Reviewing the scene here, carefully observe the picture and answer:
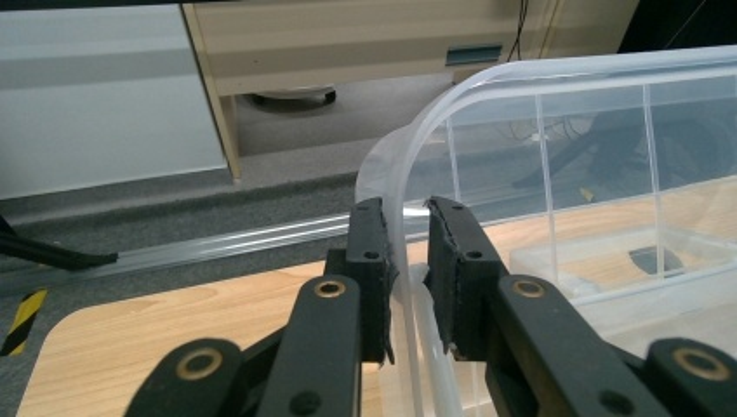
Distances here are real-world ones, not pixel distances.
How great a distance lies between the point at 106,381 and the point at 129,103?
1.05 metres

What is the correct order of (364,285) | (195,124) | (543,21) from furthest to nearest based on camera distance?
(543,21)
(195,124)
(364,285)

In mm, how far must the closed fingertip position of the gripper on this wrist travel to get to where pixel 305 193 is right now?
1261

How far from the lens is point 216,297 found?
1.083ft

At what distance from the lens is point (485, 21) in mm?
1295

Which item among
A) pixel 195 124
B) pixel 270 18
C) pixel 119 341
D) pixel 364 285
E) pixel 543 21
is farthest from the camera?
pixel 543 21

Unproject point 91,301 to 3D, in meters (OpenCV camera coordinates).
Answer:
(-0.745, 0.251, 1.001)

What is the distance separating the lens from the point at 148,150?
1204 mm

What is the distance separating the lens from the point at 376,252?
0.08 metres

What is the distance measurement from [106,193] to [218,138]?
0.42 metres

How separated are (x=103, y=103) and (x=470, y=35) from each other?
117.8 centimetres

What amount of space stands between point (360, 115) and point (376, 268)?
67.87 inches

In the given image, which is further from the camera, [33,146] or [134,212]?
[134,212]

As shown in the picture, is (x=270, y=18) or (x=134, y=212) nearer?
(x=270, y=18)

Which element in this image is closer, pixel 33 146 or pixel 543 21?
pixel 33 146

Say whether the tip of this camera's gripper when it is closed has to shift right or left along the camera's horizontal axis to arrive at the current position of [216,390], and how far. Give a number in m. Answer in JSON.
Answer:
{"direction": "left", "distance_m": 0.031}

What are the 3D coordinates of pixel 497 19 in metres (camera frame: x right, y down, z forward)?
(0.445, -0.653, 1.301)

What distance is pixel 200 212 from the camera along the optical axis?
1.27 metres

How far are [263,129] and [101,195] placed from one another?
0.66m

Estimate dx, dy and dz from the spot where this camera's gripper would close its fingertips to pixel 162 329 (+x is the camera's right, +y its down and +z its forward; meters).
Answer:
(-0.179, 0.092, 0.194)

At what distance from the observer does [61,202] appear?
122.9 cm

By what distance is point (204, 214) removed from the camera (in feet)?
4.13

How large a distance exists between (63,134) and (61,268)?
1.275 ft

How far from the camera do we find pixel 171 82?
3.571ft

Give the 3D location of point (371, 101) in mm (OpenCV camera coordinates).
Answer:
(8, -520, 1846)

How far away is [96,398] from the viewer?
0.27 metres

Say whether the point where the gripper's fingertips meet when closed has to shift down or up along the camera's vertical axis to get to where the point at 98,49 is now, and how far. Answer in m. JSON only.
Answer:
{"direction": "up", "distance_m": 0.423}
